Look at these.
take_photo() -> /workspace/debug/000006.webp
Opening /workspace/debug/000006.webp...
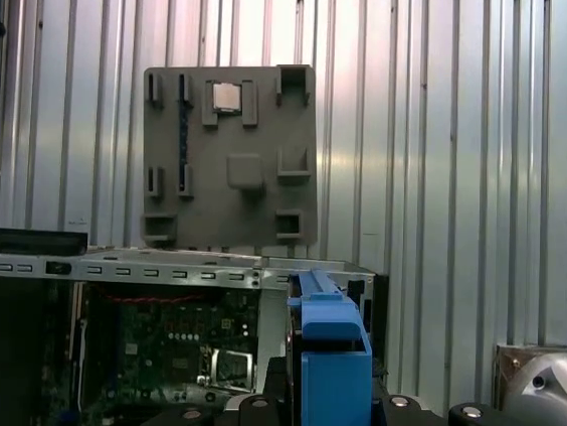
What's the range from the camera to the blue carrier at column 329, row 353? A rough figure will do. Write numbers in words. twelve centimetres
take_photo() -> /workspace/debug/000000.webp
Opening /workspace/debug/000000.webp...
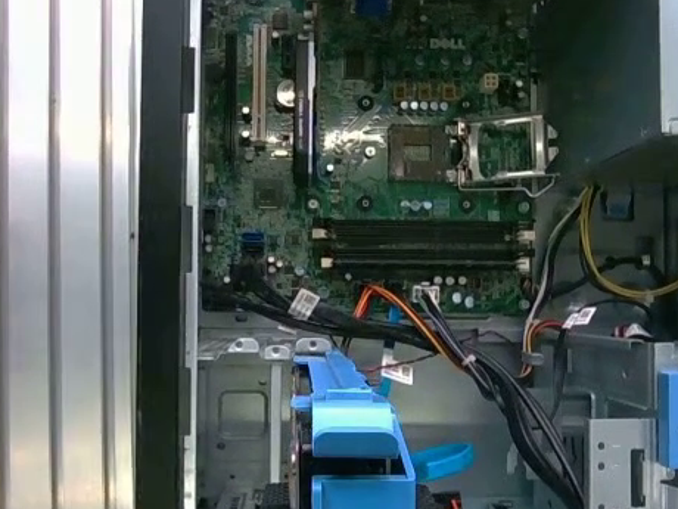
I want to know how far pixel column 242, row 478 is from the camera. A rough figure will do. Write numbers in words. forty-two centimetres
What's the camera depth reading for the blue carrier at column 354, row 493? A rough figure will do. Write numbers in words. eleven centimetres
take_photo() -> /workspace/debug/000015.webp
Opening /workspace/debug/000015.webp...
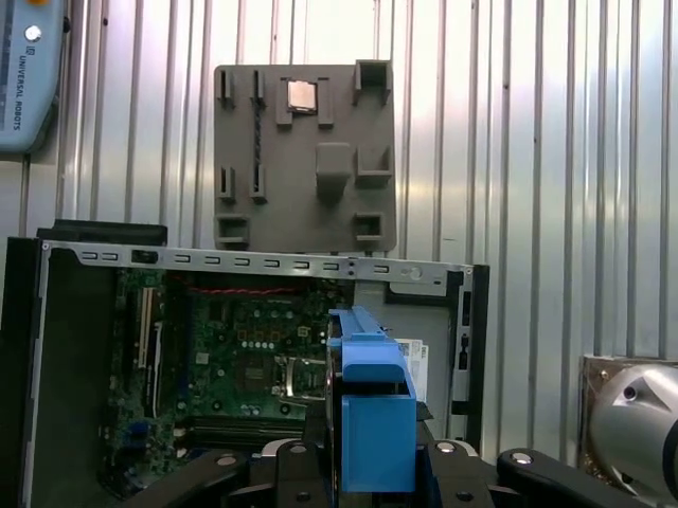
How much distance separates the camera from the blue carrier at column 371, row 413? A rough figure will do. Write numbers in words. twelve centimetres
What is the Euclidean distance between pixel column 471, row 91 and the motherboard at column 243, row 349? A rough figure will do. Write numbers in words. forty centimetres
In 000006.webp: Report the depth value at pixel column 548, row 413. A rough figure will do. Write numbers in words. forty-two centimetres
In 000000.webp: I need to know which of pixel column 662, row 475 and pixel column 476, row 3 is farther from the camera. pixel column 476, row 3
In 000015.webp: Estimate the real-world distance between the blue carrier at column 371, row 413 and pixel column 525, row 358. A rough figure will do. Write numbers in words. forty-four centimetres
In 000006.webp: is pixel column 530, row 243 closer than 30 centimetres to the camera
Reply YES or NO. NO
